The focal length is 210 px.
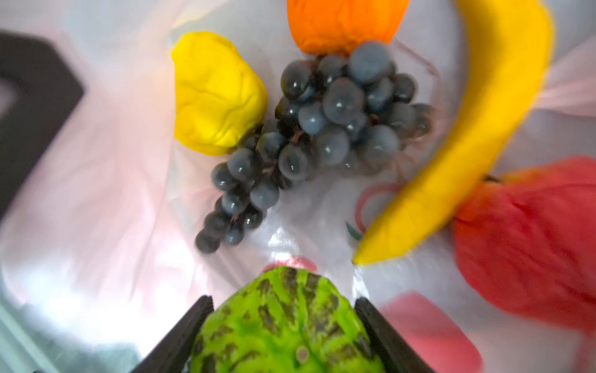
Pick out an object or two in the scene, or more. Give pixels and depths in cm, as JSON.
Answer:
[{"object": "green bumpy fruit", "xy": [290, 332], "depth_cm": 6.5}]

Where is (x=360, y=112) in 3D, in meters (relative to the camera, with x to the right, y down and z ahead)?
(0.038, -0.034, 0.103)

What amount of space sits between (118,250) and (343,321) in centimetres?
22.1

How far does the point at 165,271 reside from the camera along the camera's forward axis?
18.7 cm

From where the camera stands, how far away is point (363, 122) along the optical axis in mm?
106

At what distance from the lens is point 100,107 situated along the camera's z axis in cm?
20.6

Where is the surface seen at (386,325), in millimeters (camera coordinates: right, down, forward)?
(35, 45, 72)

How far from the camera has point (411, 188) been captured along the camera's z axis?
127 millimetres

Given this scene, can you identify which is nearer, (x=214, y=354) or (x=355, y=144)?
(x=214, y=354)

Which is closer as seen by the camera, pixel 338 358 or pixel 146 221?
pixel 338 358

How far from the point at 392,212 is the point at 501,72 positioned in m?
0.086

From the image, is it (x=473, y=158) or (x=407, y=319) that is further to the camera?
(x=407, y=319)

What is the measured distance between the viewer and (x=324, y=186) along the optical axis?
160mm

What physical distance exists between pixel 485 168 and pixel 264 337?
138mm

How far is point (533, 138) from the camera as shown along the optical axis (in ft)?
0.437

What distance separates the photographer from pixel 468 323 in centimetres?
13.8

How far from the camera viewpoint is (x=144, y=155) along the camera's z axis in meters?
0.194

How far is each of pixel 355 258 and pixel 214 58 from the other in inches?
5.65
